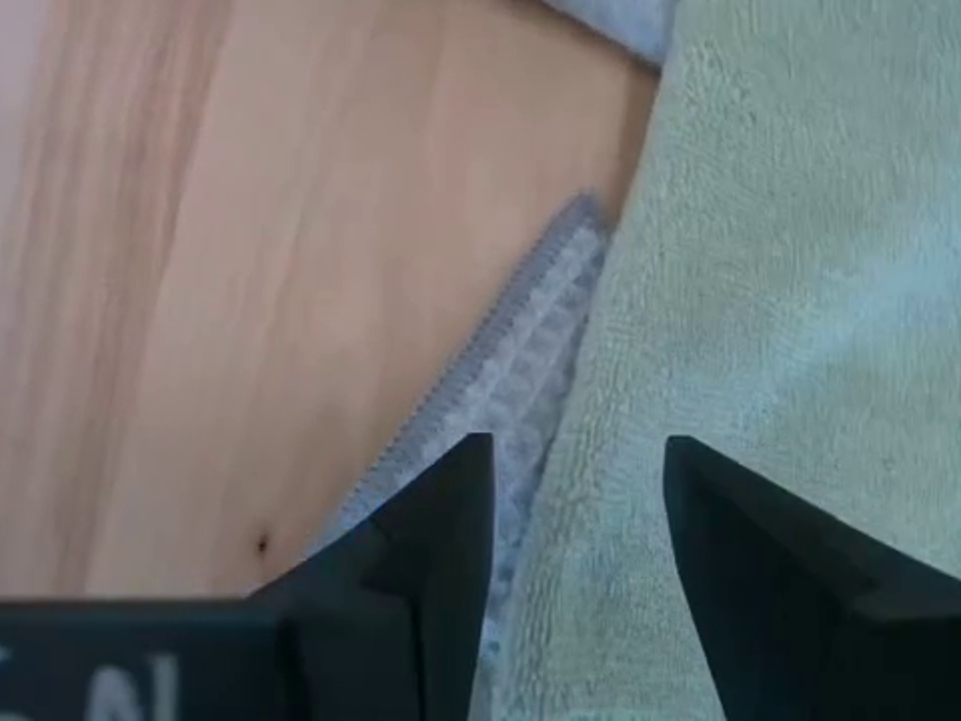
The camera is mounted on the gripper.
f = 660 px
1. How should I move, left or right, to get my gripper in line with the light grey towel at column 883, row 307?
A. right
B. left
A
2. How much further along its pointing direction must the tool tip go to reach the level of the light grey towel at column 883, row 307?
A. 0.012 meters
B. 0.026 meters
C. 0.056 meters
C
